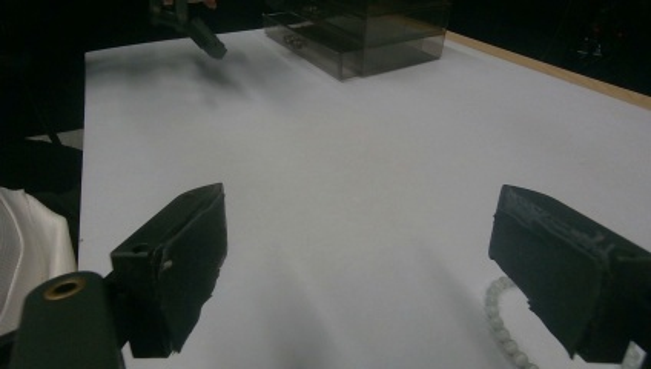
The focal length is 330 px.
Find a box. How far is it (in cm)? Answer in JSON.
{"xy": [361, 31], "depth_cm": 37.2}
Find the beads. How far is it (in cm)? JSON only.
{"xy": [496, 315], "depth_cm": 16.5}
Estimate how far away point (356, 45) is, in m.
0.387
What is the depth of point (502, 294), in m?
0.174
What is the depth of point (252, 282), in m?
0.182
